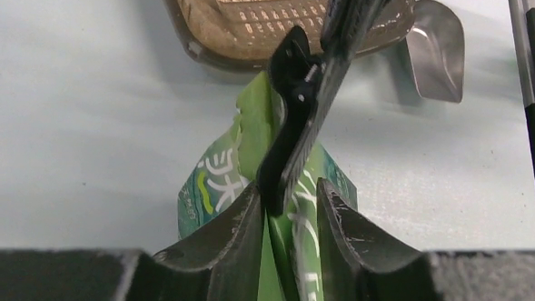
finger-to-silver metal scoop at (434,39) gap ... 380 millimetres.
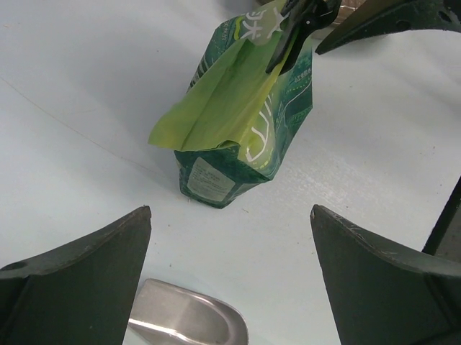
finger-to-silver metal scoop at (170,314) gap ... 253 millimetres.
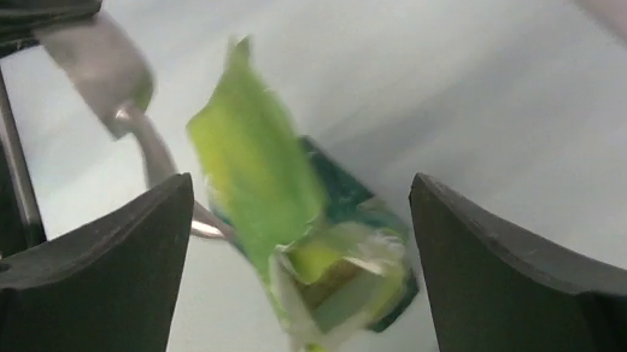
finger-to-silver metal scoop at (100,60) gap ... 157 millimetres.
